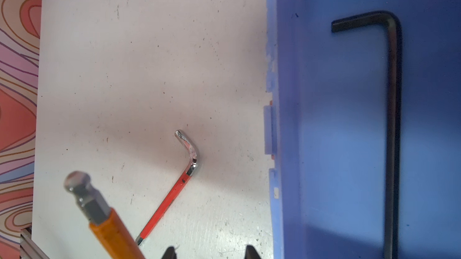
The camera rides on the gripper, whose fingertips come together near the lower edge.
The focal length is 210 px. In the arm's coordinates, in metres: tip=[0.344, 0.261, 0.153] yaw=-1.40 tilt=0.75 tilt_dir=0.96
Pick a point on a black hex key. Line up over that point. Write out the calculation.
Black hex key: at (391, 146)
Spot straight below the gripper: (278, 196)
Offset right in the image ≈ 0.087 m
Offset up in the image ≈ 0.047 m
Image right, in the arm's axes = (cos(yaw), sin(yaw)) = (cos(-1.40), sin(-1.40)) = (0.170, -0.985)
Image up, in the arm's axes = (-sin(yaw), cos(yaw)) = (0.985, 0.170)
Move = offset right * image right + offset up * image up = 0.087 * (0.170, -0.985) + 0.047 * (0.985, 0.170) = (0.061, -0.078) m
Target = tip + move = (0.344, 0.261) + (0.061, -0.078) = (0.405, 0.183) m
Distance to move = sqrt(0.061^2 + (-0.078)^2) = 0.099 m
Already lined up (within 0.02 m)? 0.099 >= 0.02, so no
